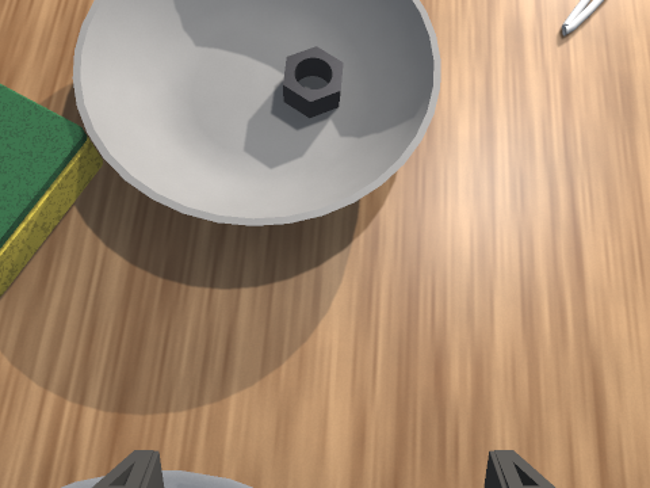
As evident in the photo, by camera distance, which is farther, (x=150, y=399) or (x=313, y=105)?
(x=313, y=105)

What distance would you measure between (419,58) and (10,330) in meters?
0.20

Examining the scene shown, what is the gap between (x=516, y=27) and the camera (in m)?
0.30

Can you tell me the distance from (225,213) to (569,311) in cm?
14.8

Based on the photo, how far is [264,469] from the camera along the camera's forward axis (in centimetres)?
22.4

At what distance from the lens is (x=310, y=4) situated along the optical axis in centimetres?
28.8

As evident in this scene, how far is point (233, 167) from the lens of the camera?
0.26 meters

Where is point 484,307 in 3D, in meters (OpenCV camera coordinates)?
(0.067, 0.026, 0.250)

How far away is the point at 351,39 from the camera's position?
28.4 cm

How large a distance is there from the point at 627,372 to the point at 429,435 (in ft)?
0.28

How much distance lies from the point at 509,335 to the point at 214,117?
0.16m

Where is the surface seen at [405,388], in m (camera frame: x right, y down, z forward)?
(0.032, 0.057, 0.237)

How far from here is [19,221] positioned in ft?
0.75

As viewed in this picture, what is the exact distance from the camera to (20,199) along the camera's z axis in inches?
8.93

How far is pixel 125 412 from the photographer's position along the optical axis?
0.23 meters
